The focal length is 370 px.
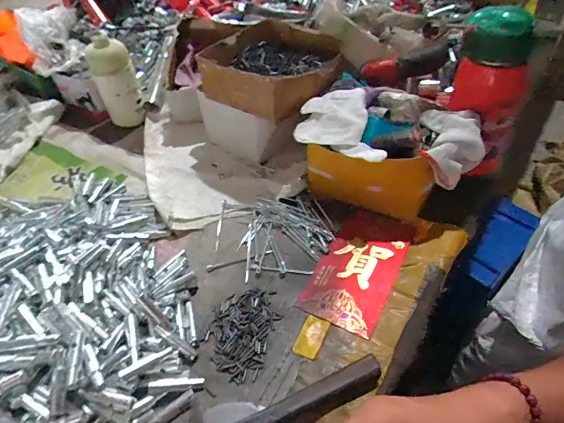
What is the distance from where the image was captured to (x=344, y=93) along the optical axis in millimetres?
484

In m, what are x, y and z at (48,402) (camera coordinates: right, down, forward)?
(-0.197, 0.161, 0.309)

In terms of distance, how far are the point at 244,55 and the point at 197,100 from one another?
10.2 centimetres

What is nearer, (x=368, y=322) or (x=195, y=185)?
(x=368, y=322)

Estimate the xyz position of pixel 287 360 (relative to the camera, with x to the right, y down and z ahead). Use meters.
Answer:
(0.005, 0.149, 0.365)

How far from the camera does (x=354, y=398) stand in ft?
1.10

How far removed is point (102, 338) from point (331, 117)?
14.08 inches

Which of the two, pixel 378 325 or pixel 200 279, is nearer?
pixel 378 325

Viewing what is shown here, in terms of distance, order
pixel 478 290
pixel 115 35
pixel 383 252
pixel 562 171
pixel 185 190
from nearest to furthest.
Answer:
pixel 383 252, pixel 185 190, pixel 478 290, pixel 115 35, pixel 562 171

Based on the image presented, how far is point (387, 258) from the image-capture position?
1.435 ft

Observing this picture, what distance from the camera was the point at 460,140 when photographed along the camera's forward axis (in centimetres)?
41.7

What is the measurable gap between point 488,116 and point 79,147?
2.067 feet

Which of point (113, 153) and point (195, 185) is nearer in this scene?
point (195, 185)

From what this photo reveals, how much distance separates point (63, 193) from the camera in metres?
0.56

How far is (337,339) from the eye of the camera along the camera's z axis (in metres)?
0.38

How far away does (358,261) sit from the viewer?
43.6 cm

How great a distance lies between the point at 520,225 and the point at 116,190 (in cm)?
81.6

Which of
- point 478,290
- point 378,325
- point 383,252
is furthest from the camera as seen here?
point 478,290

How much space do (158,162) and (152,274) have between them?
221mm

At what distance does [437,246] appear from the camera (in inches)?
17.47

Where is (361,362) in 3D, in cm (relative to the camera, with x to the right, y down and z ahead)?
(7.6, 14.4, 34.9)

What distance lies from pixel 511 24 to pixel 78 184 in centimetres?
61.9

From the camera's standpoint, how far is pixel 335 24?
65.2 cm
